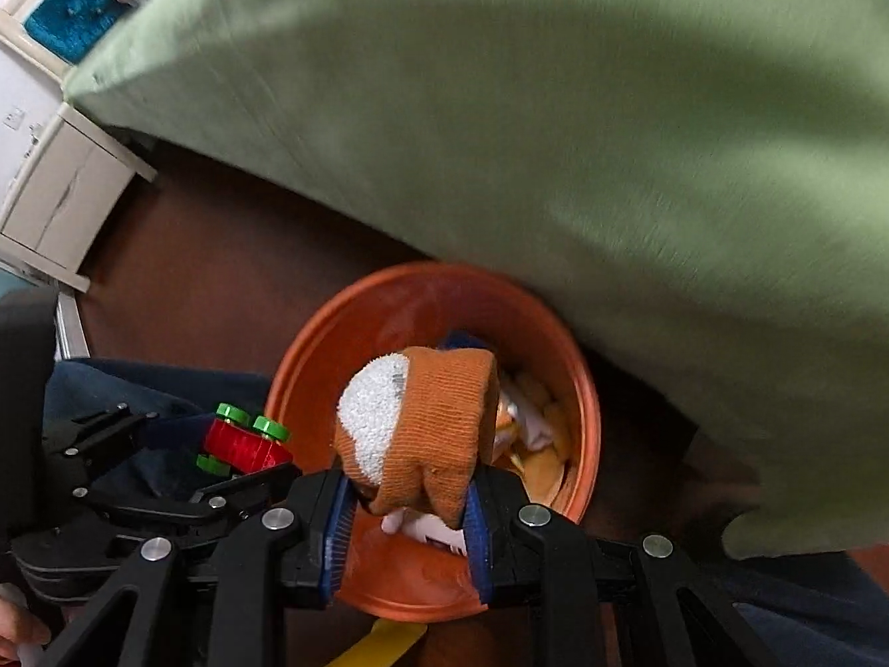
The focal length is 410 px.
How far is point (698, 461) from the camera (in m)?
0.38
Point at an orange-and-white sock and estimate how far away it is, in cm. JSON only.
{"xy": [425, 433], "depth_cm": 9.6}
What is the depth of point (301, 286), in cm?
74.8
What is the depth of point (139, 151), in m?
1.21
